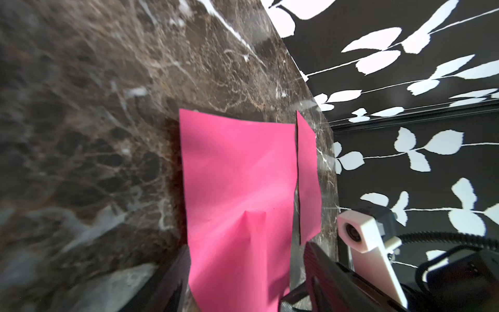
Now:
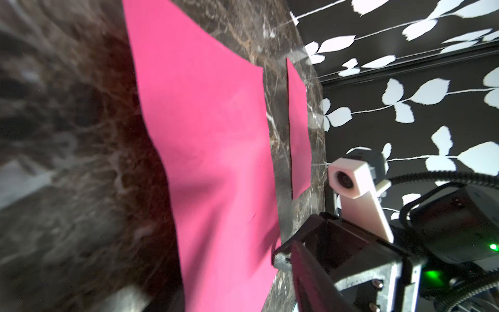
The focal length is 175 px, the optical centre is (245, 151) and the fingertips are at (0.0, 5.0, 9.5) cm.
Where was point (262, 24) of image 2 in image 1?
[275, 88]
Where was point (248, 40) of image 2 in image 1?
[262, 103]
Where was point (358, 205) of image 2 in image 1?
[368, 260]
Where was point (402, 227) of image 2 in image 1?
[420, 290]
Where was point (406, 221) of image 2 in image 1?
[422, 284]
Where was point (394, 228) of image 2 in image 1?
[411, 291]
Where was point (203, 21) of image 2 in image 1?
[229, 97]
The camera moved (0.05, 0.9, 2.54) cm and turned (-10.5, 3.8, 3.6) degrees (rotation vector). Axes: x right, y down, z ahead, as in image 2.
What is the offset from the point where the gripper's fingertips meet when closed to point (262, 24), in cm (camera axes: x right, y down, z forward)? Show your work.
In image 1: (275, 88)
Lens distortion: small, but non-square pixels can throw off triangulation
Estimated depth ~ 19.6 cm
Right of the camera ~ 2.0 cm
Down from the camera ~ -13.4 cm
From the fingertips = (right, down, depth) - fingertips = (2.0, -13.4, 19.6) - (0.0, 5.0, 9.5) = (2.0, -18.4, 10.1) cm
Between the fingers? no
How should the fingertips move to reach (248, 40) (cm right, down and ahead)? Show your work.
In image 1: (262, 103)
Lens distortion: small, but non-square pixels can throw off triangulation
Estimated depth ~ 16.4 cm
Right of the camera ~ 0.3 cm
Down from the camera ~ -9.7 cm
From the fingertips = (right, down, depth) - fingertips = (0.3, -9.7, 16.4) - (0.0, 5.0, 9.5) = (0.3, -14.7, 6.9) cm
Between the fingers? no
